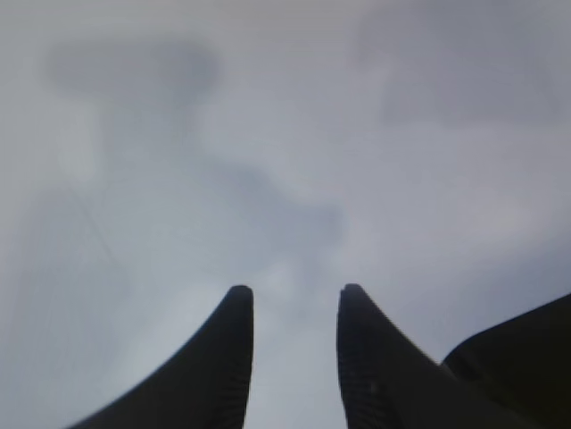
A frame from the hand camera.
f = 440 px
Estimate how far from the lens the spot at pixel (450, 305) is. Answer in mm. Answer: about 231 millimeters
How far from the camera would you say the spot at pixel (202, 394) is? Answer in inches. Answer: about 2.7 inches
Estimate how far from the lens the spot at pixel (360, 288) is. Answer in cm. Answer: about 23.6 centimeters
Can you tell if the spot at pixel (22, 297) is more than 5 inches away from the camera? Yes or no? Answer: yes
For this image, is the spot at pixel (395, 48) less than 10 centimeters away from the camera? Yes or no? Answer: no
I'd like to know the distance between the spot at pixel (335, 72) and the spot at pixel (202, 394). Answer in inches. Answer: about 7.4 inches
